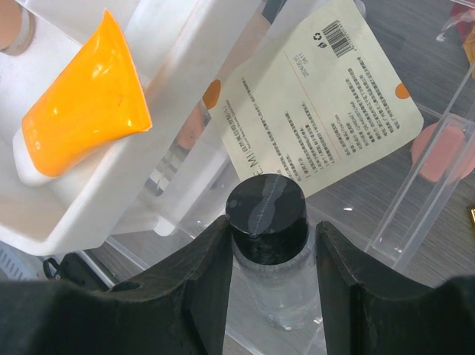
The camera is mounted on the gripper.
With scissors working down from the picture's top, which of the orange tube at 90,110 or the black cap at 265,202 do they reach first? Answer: The orange tube
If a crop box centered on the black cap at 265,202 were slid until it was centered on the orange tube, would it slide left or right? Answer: Left
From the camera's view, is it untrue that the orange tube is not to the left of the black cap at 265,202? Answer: Yes
